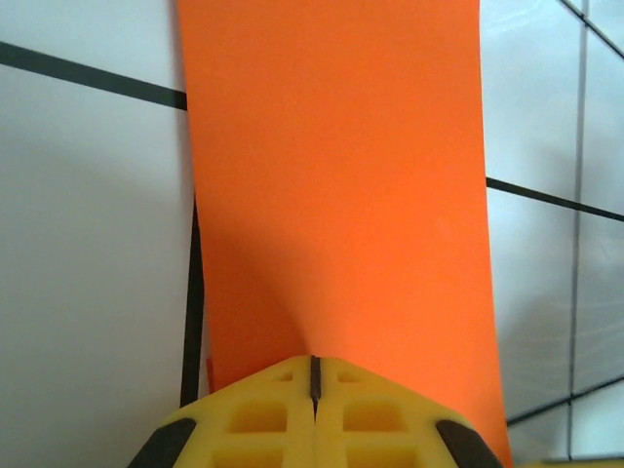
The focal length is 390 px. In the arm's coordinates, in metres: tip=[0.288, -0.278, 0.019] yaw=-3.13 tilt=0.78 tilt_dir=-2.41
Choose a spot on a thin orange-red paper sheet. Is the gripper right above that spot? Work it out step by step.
Thin orange-red paper sheet: pixel (334, 111)
Where the gripper would land: (292, 366)
Error right in the image: about 0.006 m
Error up in the image: about 0.067 m
Image right, in the arm's axes = (cos(yaw), sin(yaw)) = (cos(-3.13), sin(-3.13)) = (-1.000, -0.012)
Image up, in the arm's axes = (-sin(yaw), cos(yaw)) = (0.012, -1.000)
Move = error right * image right + error up * image up = 0.006 * (-1.000, -0.012) + 0.067 * (0.012, -1.000) = (-0.005, -0.067) m
Target = tip + move = (0.288, -0.278) + (-0.005, -0.067) = (0.283, -0.345) m
Length of the move = sqrt((-0.005)^2 + (-0.067)^2) = 0.067 m
Lined up (within 0.02 m)? 0.067 >= 0.02, so no
